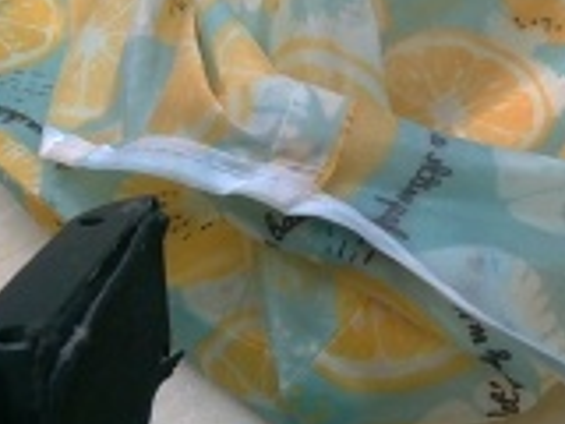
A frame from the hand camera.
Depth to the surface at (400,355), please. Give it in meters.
Its depth is about 0.148 meters.
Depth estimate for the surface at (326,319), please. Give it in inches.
5.9 inches or so.
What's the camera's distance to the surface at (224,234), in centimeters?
The depth is 16.9 centimeters.
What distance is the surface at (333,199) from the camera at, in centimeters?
The camera is 13.5 centimeters from the surface at (333,199).
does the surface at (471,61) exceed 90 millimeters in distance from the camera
Yes.
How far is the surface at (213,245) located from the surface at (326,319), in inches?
Approximately 1.4 inches.
